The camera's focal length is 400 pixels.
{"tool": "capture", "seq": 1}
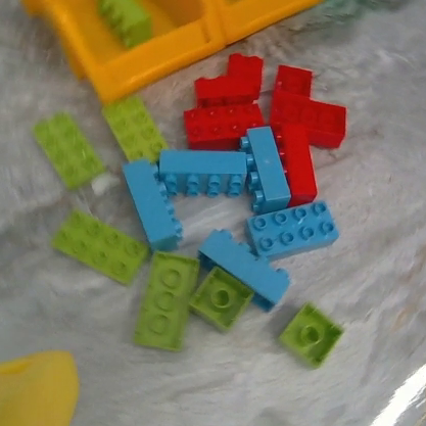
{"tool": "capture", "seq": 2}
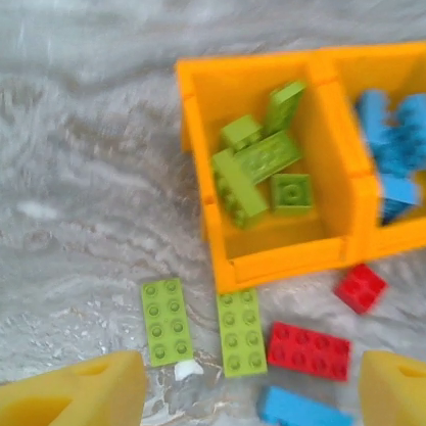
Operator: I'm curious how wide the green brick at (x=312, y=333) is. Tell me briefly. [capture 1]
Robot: Around 3.1 centimeters across.
